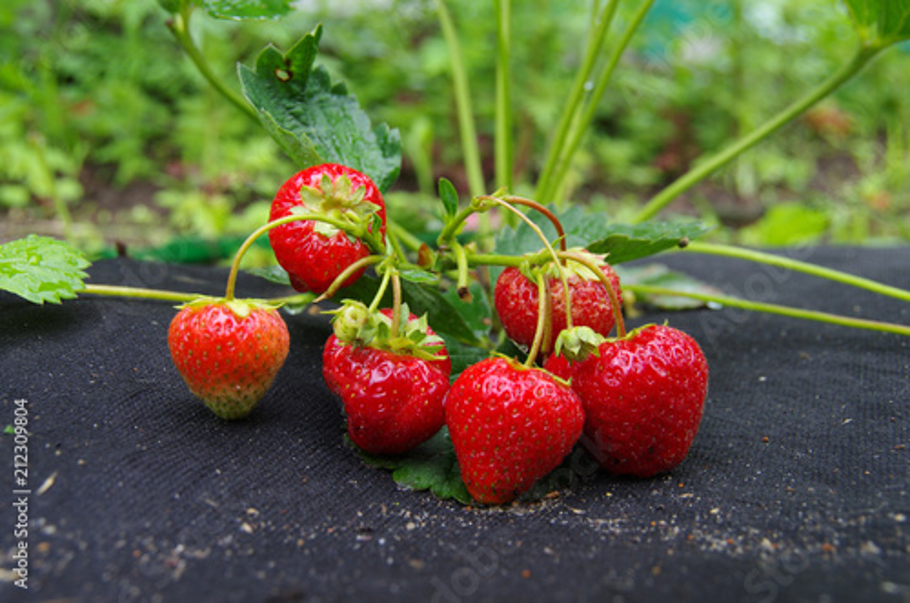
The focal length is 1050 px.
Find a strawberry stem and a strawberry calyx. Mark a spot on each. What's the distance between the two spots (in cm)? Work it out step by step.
Strawberry stem: pixel (288, 221), depth ≈ 25.6 cm
Strawberry calyx: pixel (381, 332), depth ≈ 25.8 cm
Difference across the image ≈ 3.5 cm
Depth difference = 25.8 - 25.6 = 0.2 cm
Straight-line distance = sqrt(difference across the image^2 + depth difference^2) = sqrt(3.5^2 + 0.2^2) = 3.5 cm
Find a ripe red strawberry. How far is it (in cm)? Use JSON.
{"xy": [639, 398], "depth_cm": 25.7}
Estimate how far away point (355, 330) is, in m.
0.253
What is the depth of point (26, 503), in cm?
22.2
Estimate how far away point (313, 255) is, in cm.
27.1
